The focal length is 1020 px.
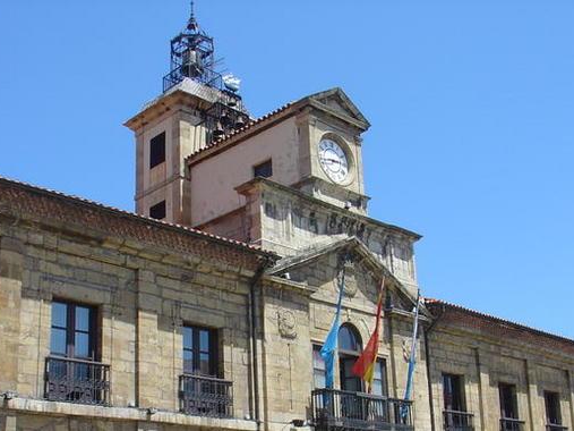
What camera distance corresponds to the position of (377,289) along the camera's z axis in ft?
80.8

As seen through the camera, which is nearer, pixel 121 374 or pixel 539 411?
pixel 121 374

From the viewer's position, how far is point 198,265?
2035 centimetres

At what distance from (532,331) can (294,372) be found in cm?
1069

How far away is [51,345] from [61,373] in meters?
0.56

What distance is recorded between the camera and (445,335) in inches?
1052

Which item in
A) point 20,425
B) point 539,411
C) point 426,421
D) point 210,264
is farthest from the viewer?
point 539,411

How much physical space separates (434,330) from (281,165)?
5830 mm

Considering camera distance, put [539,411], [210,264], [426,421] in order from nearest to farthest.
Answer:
[210,264], [426,421], [539,411]

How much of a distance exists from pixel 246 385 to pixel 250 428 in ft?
3.01

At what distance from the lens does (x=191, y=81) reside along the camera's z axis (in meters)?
31.4

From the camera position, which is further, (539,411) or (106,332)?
(539,411)

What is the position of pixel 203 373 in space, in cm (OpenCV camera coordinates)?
(-166, 313, 2013)

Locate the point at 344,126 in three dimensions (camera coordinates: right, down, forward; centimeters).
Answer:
(149, -229, 2628)

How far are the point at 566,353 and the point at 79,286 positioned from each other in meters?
18.2

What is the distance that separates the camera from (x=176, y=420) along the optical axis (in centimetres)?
1879

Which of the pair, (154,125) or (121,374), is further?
(154,125)

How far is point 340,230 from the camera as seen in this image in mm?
24457

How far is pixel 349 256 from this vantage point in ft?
78.7

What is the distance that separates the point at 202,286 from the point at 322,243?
4.13m

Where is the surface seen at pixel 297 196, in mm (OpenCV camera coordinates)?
(234, -430, 23424)

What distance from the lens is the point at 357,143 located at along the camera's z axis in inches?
1046

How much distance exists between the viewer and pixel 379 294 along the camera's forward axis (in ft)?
80.5
